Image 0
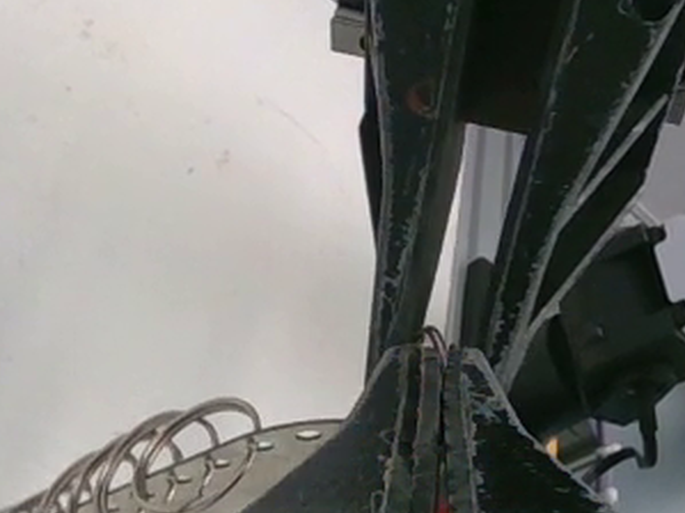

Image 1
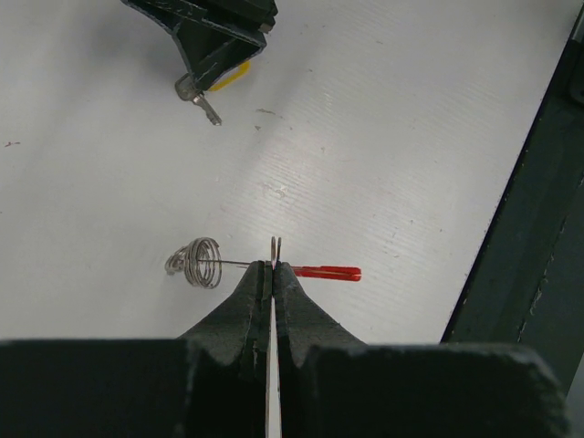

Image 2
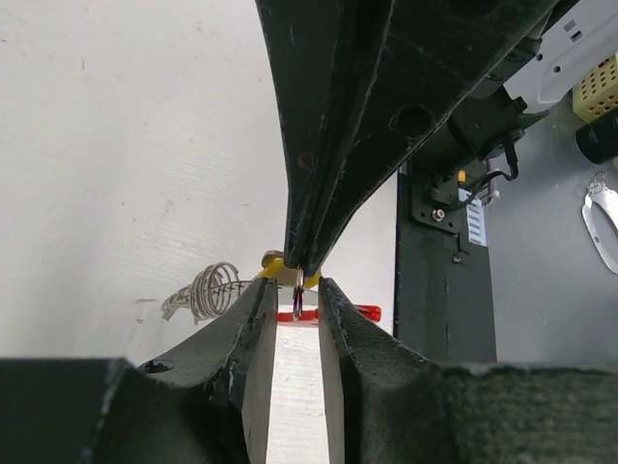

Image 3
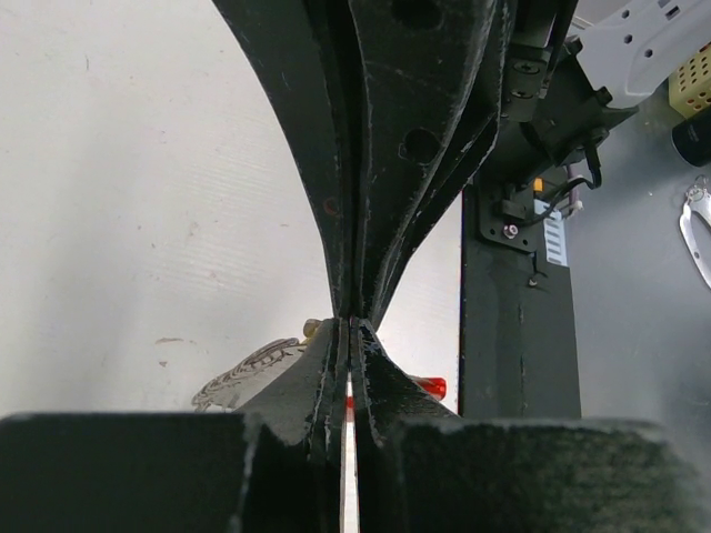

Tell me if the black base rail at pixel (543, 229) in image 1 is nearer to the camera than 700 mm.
Yes
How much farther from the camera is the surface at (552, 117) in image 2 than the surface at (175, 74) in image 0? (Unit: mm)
150 mm
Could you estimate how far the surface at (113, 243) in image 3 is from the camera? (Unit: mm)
340 mm
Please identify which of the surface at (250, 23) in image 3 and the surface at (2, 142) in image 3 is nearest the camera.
The surface at (250, 23) in image 3
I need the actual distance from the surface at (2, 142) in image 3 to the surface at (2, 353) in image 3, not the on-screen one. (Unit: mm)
150 mm
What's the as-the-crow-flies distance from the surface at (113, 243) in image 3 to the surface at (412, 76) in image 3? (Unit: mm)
313 mm
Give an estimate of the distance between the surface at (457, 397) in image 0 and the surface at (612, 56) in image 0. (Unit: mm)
69 mm
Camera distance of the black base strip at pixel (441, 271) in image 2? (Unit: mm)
472 mm
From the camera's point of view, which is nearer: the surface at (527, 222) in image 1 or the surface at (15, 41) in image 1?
The surface at (15, 41) in image 1
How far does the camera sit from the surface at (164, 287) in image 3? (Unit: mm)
343 mm
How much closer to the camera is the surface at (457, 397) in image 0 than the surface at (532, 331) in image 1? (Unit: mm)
258 mm
